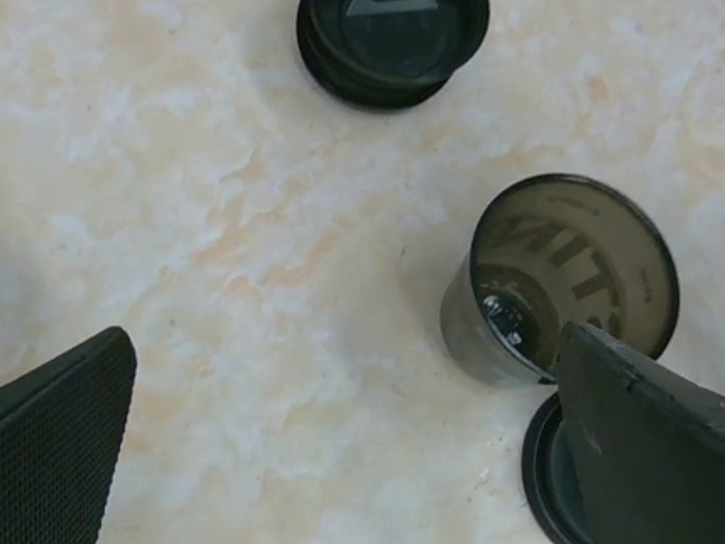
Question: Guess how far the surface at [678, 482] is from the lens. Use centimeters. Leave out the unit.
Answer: 9.6

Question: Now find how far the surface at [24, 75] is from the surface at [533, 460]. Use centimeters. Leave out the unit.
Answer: 32.4

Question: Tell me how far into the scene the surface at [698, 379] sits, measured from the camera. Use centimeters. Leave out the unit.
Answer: 39.2

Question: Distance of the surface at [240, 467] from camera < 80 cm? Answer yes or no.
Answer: Yes.

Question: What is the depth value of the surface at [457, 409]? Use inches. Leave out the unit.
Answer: 14.3

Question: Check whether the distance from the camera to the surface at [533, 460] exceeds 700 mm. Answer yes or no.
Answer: No.

